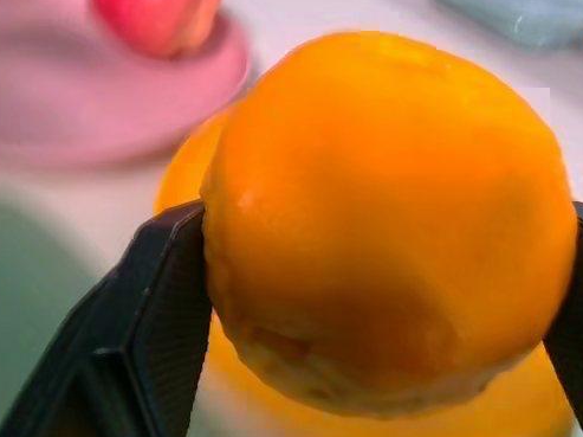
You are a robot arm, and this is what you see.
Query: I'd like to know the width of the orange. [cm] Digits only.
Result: 6
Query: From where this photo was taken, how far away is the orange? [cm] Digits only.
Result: 6
